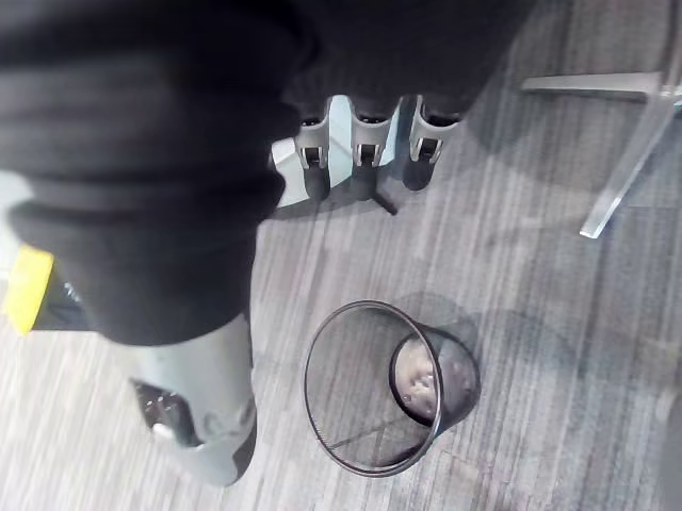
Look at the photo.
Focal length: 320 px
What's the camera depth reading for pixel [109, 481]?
Around 138.9 cm
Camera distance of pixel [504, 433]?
Around 54.4 cm
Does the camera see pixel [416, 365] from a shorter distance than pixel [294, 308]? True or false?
True
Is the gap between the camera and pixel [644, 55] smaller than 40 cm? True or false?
False
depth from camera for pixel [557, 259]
Around 54.7 cm
